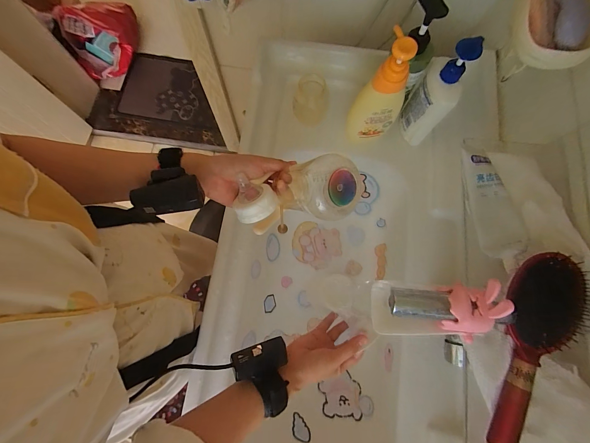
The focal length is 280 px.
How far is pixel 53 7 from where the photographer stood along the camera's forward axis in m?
1.21

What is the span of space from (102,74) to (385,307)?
5.268ft

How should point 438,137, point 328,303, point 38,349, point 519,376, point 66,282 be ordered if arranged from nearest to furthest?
point 38,349 < point 66,282 < point 519,376 < point 328,303 < point 438,137

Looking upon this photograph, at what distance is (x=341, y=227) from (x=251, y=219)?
1.122ft

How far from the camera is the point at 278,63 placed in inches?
24.39

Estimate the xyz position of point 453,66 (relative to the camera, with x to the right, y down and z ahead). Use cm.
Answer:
(24.1, -23.6, 42.4)

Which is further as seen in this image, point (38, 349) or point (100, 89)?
point (100, 89)

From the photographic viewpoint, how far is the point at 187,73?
1420 millimetres

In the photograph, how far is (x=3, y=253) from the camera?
0.587 ft

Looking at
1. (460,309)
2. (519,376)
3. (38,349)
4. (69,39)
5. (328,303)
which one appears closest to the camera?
(38,349)

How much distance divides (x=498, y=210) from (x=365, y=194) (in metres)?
0.27

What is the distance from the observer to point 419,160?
0.57 meters

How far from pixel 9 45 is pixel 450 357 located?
167.4cm

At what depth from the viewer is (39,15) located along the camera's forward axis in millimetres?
1197

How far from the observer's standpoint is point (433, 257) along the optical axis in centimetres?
57.5

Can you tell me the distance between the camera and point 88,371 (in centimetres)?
20.7

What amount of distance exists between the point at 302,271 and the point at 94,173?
437 millimetres

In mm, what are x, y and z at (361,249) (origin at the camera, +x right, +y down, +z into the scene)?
(153, 66, 640)

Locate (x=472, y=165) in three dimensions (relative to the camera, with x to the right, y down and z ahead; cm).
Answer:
(24.4, -7.7, 38.4)

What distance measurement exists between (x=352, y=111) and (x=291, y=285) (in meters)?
0.38

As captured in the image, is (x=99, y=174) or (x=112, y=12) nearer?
(x=99, y=174)

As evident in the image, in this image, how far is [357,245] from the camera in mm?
644

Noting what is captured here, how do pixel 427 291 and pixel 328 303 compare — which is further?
pixel 328 303
